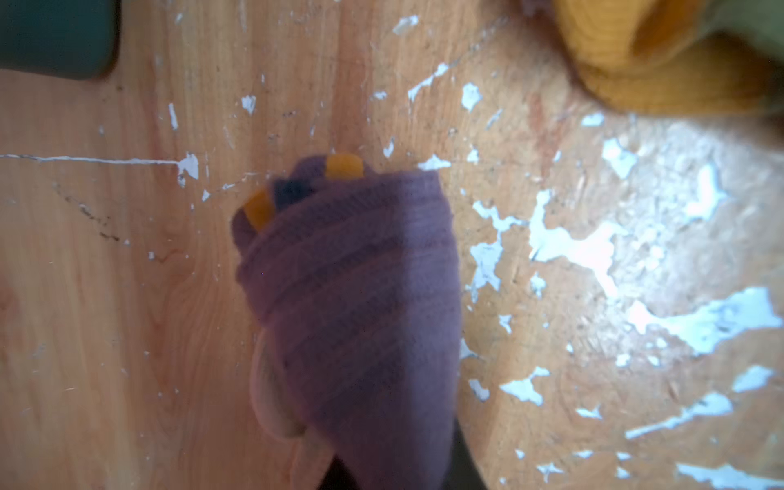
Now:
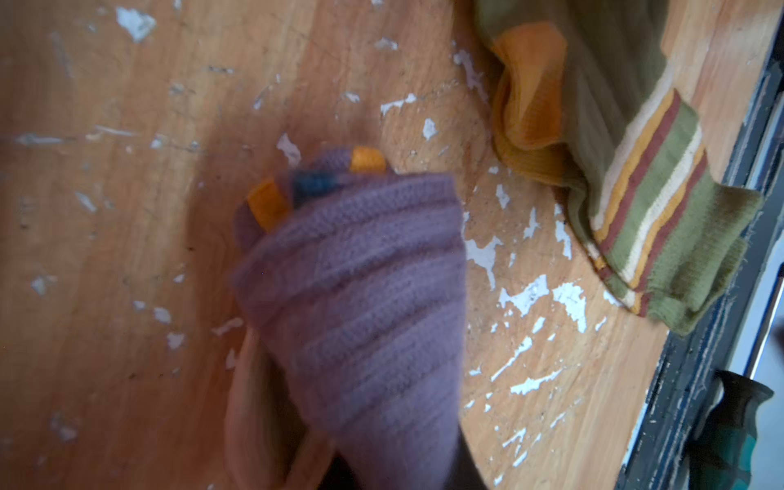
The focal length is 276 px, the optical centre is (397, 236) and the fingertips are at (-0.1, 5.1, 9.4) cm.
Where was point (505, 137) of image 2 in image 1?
[586, 65]
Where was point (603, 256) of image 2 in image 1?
out of view
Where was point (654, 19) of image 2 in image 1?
out of view
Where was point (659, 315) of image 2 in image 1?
out of view
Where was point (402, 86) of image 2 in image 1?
[429, 60]
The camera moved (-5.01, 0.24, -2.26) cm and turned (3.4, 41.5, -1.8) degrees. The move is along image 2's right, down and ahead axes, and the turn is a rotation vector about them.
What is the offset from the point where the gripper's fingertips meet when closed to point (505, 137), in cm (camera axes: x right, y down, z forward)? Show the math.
Match in image 1: (586, 65)
Lens distortion: small
Corrected for the turn = (586, 65) rotated by (-3.4, -41.5, 1.8) degrees = (365, 116)
Shift in x = 365 − 505 = -140 px
Pixels from centre = 365 − 397 = -32 px
Depth = (focal length × move right − pixels from centre × move ahead) / shift = (276 × (-5.01) − (-32) × (-2.26)) / (-140) = (-1382.76 − 72.32) / (-140) = -1455.08 / (-140) = 10.4 cm
Right of the camera ≈ 4.1 cm
Down from the camera ≈ -3.5 cm
From the fingertips = (right, down, depth) − fingertips = (4.1, -3.5, 10.4) − (-0.1, 5.1, 9.4) = (4.2, -8.6, 1.0) cm
Between the fingers? no
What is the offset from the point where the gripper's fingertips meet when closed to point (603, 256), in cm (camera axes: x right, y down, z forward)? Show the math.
Match in image 1: out of view, so can't triangulate
Depth ≈ 14.3 cm
Right of the camera = (x − centre x) × depth / focal length = (603 − 397) × 14.3 / 276 = 10.7 cm
Down from the camera = (y − centre y) × depth / focal length = (256 − 236) × 14.3 / 276 = 1.0 cm
From the fingertips = (right, down, depth) − fingertips = (10.7, 1.0, 14.3) − (-0.1, 5.1, 9.4) = (10.8, -4.1, 4.9) cm
Between the fingers? no
